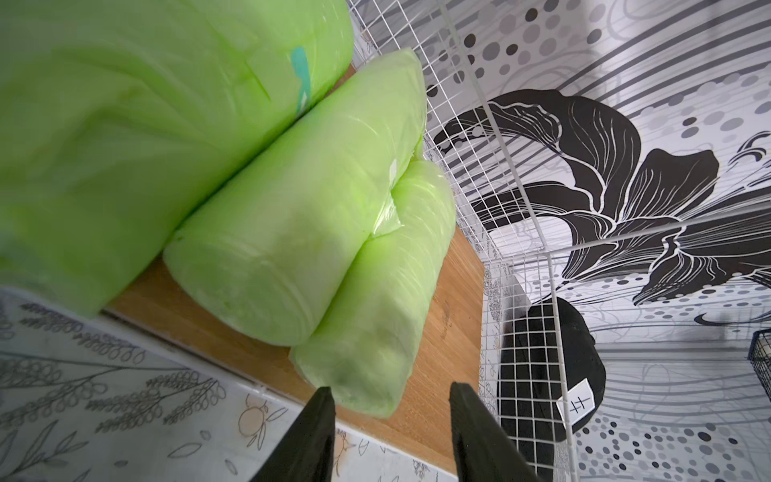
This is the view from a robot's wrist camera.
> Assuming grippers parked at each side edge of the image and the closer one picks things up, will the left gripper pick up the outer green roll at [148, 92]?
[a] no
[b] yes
[b]
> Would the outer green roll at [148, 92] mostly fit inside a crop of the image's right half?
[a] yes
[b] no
[b]
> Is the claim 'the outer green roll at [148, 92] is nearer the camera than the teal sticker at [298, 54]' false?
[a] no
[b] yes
[a]
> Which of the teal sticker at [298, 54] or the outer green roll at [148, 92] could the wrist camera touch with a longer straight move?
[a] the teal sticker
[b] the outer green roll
[a]
